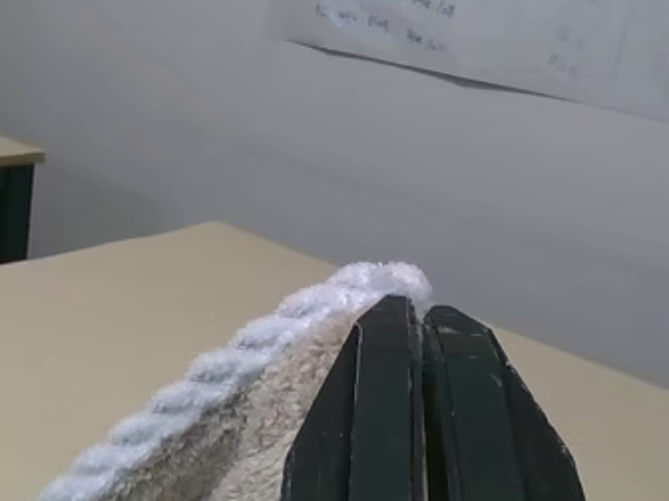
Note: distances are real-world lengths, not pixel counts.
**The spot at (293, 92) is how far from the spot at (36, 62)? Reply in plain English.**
Measured point to point, the spot at (36, 62) and the spot at (293, 92) are 0.645m apart.

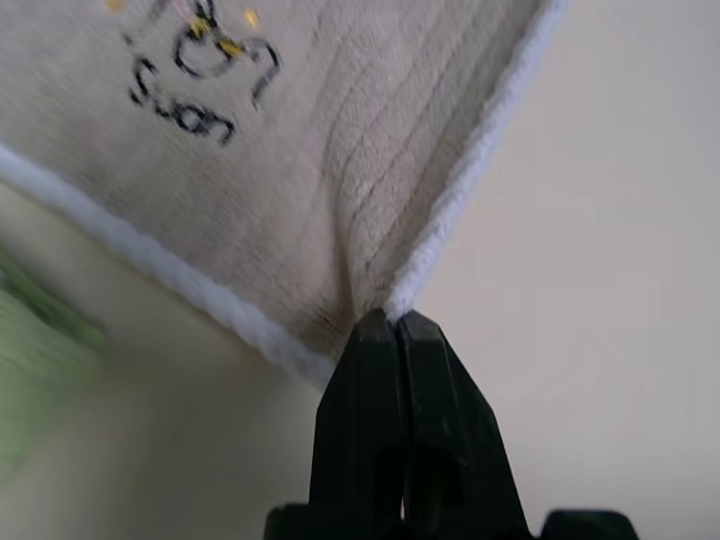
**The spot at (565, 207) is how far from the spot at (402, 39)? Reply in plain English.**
Measured point to point, the spot at (402, 39) and the spot at (565, 207) are 0.101m apart.

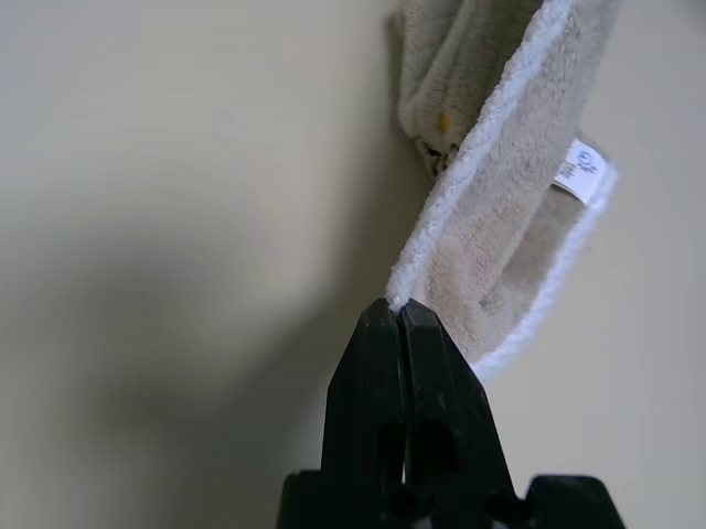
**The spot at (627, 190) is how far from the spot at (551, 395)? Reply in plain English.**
Measured point to point, the spot at (551, 395) and the spot at (627, 190) are 0.135m apart.

